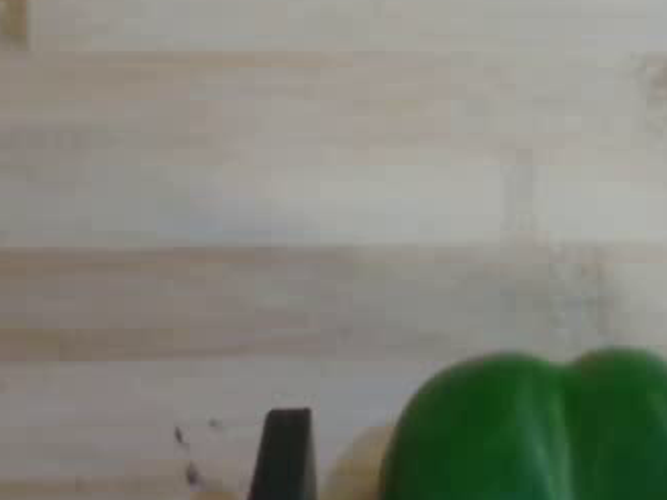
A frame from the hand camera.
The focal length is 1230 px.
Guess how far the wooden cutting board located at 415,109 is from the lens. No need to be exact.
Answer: Approximately 29 centimeters
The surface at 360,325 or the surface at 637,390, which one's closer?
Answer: The surface at 637,390
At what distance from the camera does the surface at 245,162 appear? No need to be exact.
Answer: Approximately 28 centimeters
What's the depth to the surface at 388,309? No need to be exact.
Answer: Approximately 27 centimeters
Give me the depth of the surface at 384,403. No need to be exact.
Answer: Approximately 26 centimeters
